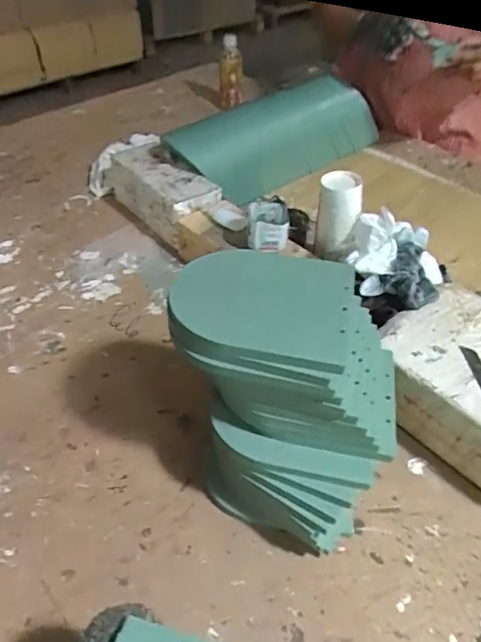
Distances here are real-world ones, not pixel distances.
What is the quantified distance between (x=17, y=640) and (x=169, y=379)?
33.7 centimetres

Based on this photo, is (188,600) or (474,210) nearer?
(188,600)

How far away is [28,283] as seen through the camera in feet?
2.797

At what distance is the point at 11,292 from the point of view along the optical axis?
83.8cm

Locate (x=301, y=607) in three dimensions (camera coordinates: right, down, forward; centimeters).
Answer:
(6.0, 28.4, 50.5)

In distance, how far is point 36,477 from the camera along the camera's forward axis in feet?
1.954

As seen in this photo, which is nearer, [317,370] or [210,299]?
[317,370]

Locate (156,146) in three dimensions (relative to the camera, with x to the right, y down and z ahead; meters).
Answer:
(-0.159, -0.329, 0.960)

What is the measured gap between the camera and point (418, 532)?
56.6 cm

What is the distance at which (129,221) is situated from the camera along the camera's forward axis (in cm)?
99.4

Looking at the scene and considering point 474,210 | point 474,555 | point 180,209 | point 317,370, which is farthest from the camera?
point 474,210

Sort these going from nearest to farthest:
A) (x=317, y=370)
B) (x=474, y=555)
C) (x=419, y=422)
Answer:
1. (x=317, y=370)
2. (x=474, y=555)
3. (x=419, y=422)

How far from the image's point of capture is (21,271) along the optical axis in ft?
2.872

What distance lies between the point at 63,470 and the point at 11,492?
59 millimetres

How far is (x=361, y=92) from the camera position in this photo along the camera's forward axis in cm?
107.3

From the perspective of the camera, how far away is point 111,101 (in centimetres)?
137.6

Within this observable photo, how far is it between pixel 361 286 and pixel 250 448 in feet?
0.934

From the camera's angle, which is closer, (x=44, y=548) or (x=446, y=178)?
(x=44, y=548)

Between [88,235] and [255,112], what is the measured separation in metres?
0.390

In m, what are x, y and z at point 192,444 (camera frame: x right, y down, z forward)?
(-0.060, 0.154, 0.630)

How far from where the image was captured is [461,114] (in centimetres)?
113.5

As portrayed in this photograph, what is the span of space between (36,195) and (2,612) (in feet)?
2.715

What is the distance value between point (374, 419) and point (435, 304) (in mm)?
260
